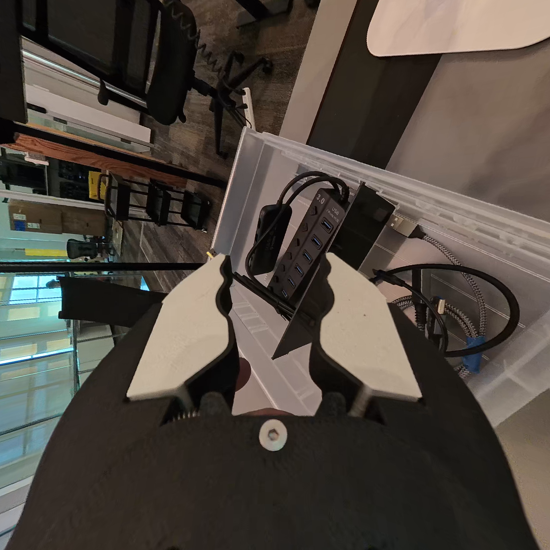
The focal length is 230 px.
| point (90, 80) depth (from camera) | 9 ft. |
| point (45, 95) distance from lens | 8 ft. |
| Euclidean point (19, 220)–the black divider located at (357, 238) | 21 ft. |
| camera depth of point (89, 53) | 4 ft. |
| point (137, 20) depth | 4 ft. |
